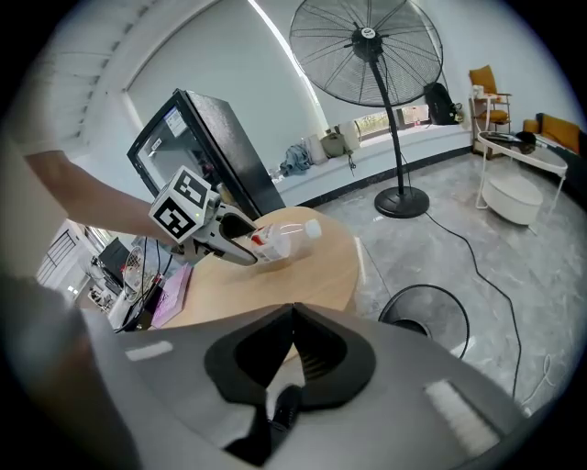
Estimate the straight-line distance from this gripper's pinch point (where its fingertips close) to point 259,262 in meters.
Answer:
0.17

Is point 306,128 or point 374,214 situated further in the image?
point 306,128

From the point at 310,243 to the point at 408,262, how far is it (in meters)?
0.60

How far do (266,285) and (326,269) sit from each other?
0.414 ft

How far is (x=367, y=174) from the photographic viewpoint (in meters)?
1.14

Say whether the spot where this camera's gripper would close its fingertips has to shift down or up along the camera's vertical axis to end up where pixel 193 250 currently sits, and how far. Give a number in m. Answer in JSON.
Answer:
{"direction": "up", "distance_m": 0.031}

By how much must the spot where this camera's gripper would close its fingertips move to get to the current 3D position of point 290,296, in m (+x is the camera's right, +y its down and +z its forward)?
(0.004, 0.050, 0.124)

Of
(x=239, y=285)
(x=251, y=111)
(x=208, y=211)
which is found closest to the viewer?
(x=208, y=211)

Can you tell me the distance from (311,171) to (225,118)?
2.635 ft

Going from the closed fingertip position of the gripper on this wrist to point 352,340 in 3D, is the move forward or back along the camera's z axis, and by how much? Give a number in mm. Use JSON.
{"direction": "back", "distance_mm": 56}

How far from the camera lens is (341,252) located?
0.825 feet

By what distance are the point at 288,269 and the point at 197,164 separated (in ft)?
1.70

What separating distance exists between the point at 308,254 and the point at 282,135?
132.6 centimetres

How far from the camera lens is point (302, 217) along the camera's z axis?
0.42m

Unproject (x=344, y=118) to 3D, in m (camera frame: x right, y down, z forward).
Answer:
(0.485, -1.090, 1.015)

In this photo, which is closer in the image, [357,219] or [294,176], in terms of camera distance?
[357,219]

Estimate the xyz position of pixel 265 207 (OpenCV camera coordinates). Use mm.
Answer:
(-129, -145, 666)

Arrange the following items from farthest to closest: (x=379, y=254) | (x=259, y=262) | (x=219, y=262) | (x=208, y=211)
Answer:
(x=379, y=254) → (x=219, y=262) → (x=259, y=262) → (x=208, y=211)

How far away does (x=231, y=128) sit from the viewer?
1.778 feet

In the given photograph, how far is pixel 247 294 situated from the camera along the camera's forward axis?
277 millimetres

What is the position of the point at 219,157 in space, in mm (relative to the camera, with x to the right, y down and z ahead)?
(-263, -289, 435)

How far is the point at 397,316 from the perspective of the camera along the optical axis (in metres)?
0.43

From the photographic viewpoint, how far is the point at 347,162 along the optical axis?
1.08m

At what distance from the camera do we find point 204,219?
19.8 centimetres

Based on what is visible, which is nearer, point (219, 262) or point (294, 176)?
point (219, 262)

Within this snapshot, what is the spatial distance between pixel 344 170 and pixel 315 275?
118.4 centimetres

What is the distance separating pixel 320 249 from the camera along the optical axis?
28.3cm
